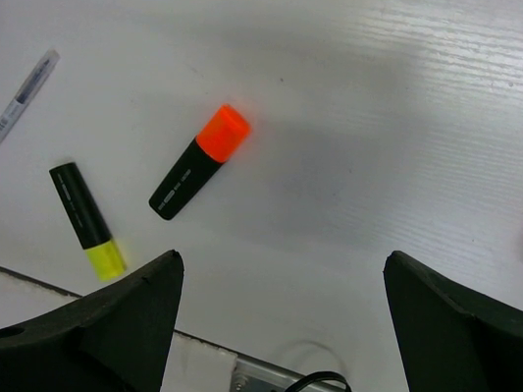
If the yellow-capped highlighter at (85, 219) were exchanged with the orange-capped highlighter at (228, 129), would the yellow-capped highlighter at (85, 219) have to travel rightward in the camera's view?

yes

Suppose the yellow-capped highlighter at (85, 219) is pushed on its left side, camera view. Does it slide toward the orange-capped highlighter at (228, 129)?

yes

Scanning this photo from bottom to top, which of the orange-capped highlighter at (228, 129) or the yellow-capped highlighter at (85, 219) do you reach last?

the orange-capped highlighter

